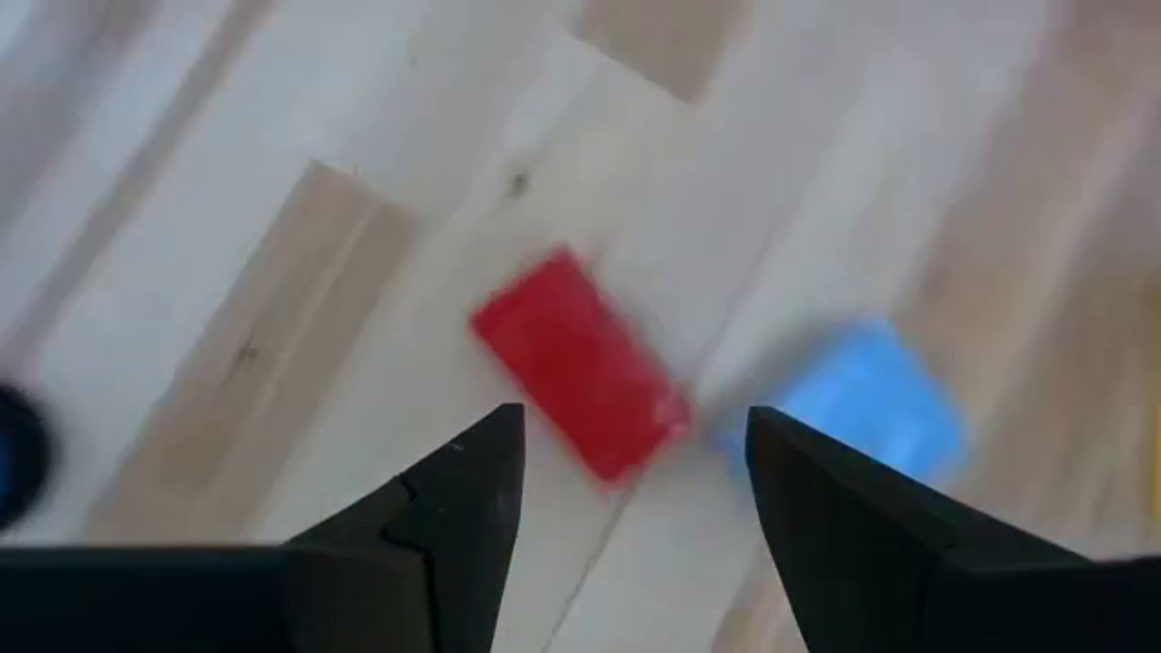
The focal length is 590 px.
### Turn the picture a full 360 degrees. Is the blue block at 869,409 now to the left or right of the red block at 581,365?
Right.

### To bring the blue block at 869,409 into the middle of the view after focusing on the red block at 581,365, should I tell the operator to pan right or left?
Right.

